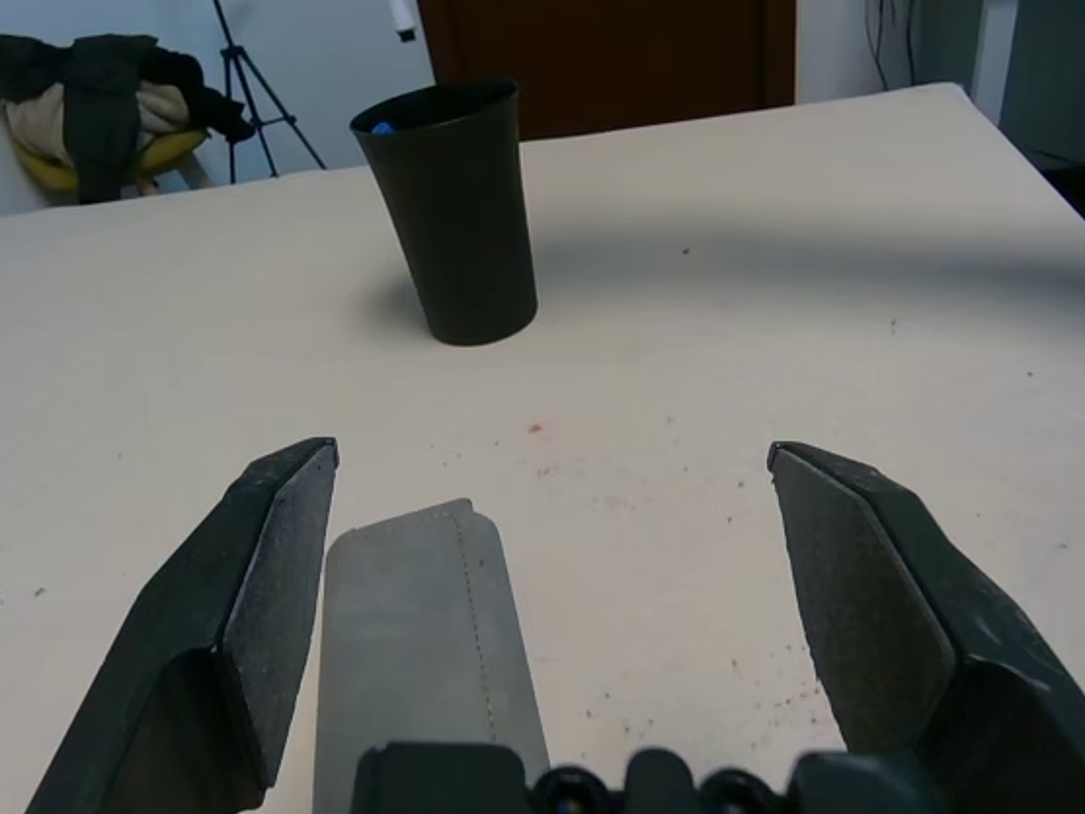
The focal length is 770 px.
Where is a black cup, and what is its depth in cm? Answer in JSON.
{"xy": [438, 145], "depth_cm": 32.4}
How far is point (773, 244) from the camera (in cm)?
40.9
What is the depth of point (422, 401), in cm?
35.9
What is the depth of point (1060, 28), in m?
1.535
